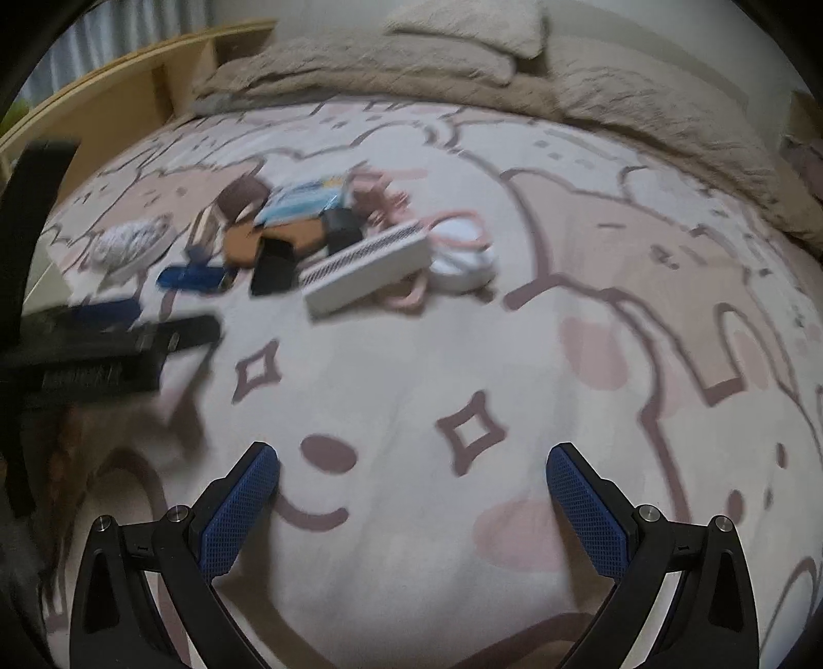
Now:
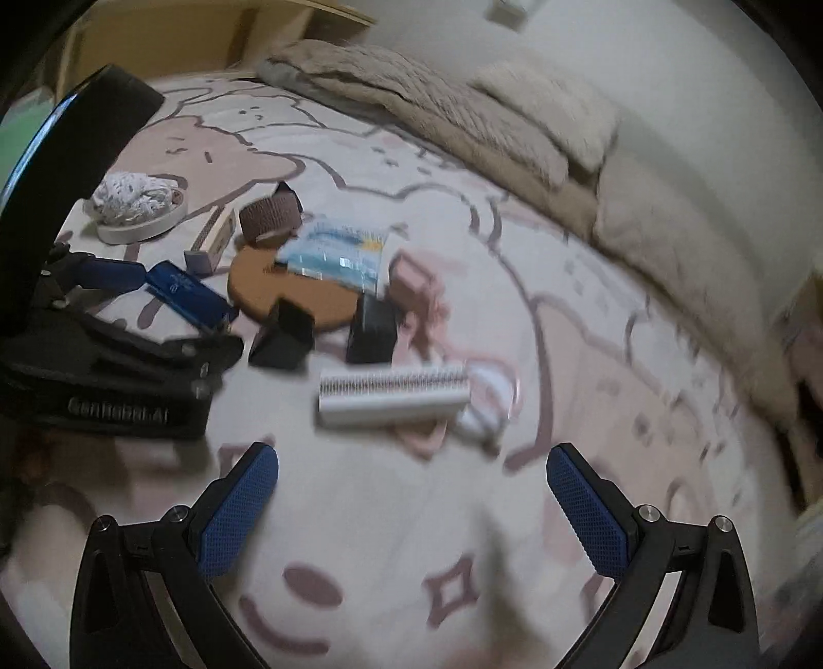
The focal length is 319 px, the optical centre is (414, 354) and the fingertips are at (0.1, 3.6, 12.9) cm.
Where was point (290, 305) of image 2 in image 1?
[266, 238]
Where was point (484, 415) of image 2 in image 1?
[459, 257]
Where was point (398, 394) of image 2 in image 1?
[361, 260]
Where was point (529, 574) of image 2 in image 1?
[563, 406]
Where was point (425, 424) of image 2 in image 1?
[404, 285]
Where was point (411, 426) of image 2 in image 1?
[392, 290]
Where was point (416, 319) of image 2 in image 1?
[380, 213]
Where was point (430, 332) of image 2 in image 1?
[393, 216]
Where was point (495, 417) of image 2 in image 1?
[472, 257]
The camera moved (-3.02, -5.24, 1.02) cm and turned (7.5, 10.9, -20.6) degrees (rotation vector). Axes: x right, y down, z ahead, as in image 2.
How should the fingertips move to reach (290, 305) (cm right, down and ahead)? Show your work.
Same point in image 1: (266, 238)
Lens distortion: too large to triangulate
Depth ≈ 14.1 cm
Right of the camera ≈ -5.9 cm
Down from the camera ≈ -2.3 cm
From the fingertips = (right, down, depth) − fingertips = (-5.9, -2.3, 14.1) − (0.1, 3.6, 12.9) = (-6.0, -5.9, 1.2) cm
Is that point where the fingertips would close? no
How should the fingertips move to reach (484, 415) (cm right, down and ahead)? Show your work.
Same point in image 1: (459, 257)
Lens distortion: small
Without the rotation = (459, 257) rotated by (-7.5, -10.9, 20.6) degrees = (421, 312)
Shift in y = 312 − 415 = -103 px
Pixels from centre = 312 − 354 = -42 px
Depth = (focal length × move down − pixels from centre × move ahead) ÷ shift = (319 × (-5.24) − (-42) × 1.02) ÷ (-103) = (-1671.56 − (-42.84)) ÷ (-103) = -1628.72 ÷ (-103) = 15.8 cm
Right of the camera ≈ 3.6 cm
Down from the camera ≈ 3.1 cm
From the fingertips = (right, down, depth) − fingertips = (3.6, 3.1, 15.8) − (0.1, 3.6, 12.9) = (3.5, -0.5, 2.9) cm
Is that point where the fingertips would close? no
